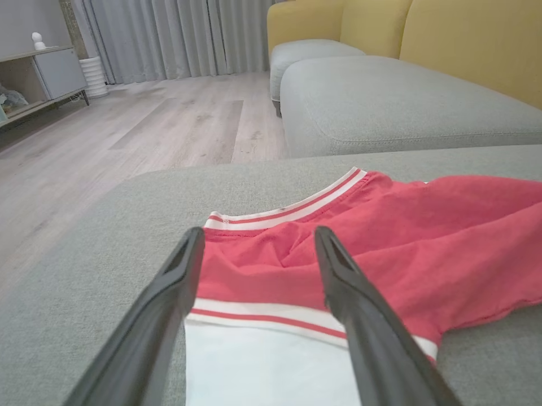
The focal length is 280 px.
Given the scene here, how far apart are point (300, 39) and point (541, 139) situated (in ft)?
8.06

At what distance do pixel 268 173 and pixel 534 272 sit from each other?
0.28 meters

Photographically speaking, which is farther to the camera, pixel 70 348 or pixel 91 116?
pixel 91 116

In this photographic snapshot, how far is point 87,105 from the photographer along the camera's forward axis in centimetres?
249.3

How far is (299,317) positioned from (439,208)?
13.9 centimetres

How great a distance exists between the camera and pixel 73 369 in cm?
16.7

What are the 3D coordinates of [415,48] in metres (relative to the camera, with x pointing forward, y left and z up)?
(1.284, -0.660, 0.708)

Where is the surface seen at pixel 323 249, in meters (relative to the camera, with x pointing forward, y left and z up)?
(0.094, -0.018, -0.016)

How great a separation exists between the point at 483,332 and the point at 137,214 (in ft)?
1.10

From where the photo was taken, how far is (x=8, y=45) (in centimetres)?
196.5

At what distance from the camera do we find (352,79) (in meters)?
0.88

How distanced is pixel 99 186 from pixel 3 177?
24.79 inches

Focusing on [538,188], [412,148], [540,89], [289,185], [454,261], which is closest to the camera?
[454,261]

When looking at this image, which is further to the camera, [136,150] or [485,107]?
[136,150]

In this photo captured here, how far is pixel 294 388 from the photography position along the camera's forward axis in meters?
0.15

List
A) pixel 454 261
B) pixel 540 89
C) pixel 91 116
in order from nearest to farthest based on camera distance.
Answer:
pixel 454 261 → pixel 540 89 → pixel 91 116

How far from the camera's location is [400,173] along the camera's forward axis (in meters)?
0.34

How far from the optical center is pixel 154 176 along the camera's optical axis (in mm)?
419

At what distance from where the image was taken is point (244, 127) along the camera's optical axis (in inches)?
66.11

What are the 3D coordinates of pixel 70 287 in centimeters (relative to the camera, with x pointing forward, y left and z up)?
(23.0, 17.8, -7.5)

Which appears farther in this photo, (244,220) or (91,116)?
(91,116)

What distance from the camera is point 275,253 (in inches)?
8.30

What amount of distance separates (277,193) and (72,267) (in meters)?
0.23
